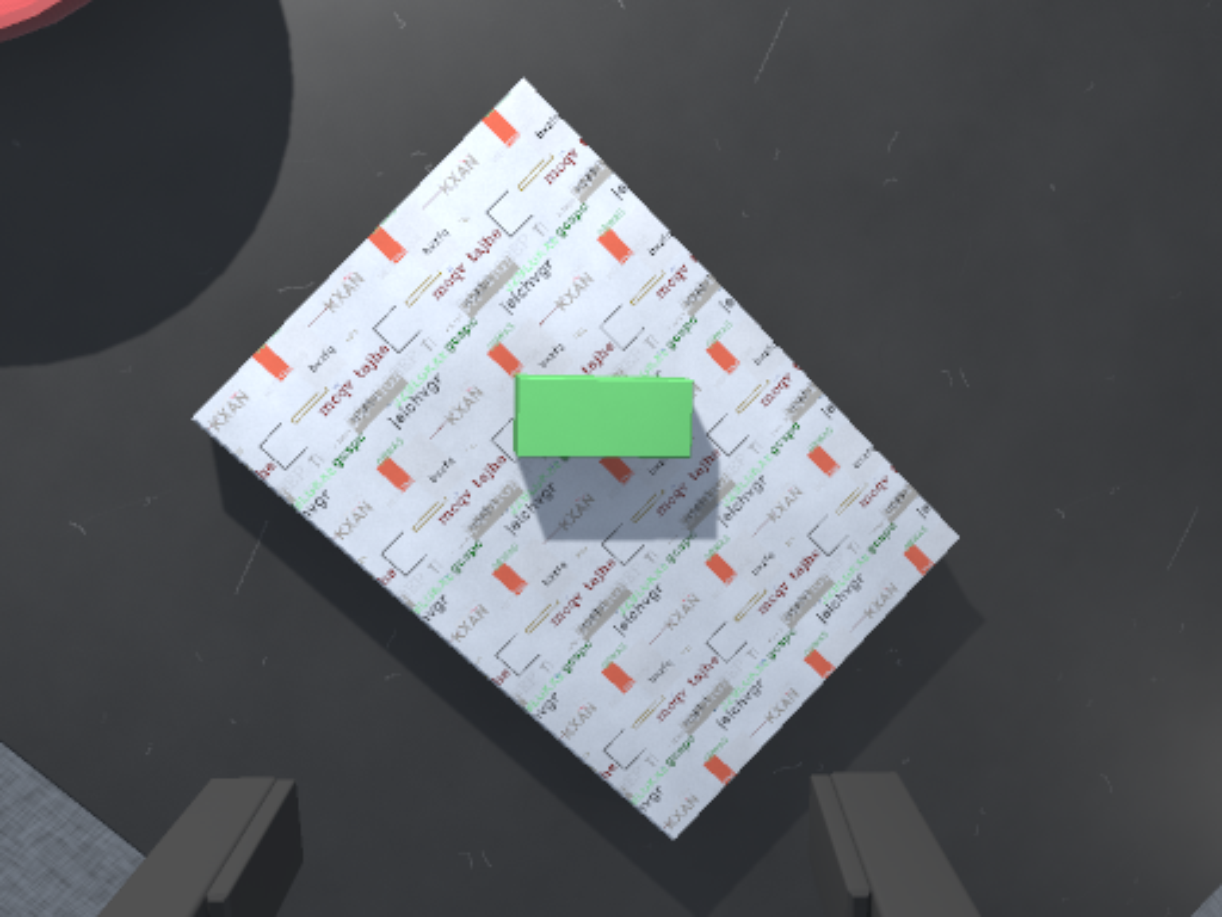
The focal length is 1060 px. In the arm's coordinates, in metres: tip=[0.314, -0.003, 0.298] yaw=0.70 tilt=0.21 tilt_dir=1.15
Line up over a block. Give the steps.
Block: pixel (602, 416)
Going straight down, the gripper lands at: (469, 490)
Error right in the image: about 0.044 m
Error up in the image: about 0.027 m
Image right, in the arm's axes = (cos(yaw), sin(yaw)) = (cos(0.70), sin(0.70)) = (0.765, 0.644)
Image up, in the arm's axes = (-sin(yaw), cos(yaw)) = (-0.644, 0.765)
Move = error right * image right + error up * image up = 0.044 * (0.765, 0.644) + 0.027 * (-0.644, 0.765) = (0.016, 0.049) m
Goal = tip + move = (0.314, -0.003) + (0.016, 0.049) = (0.330, 0.046) m
Distance to move = sqrt(0.016^2 + 0.049^2) = 0.052 m
Already lined up (within 0.02 m)? 0.052 >= 0.02, so no
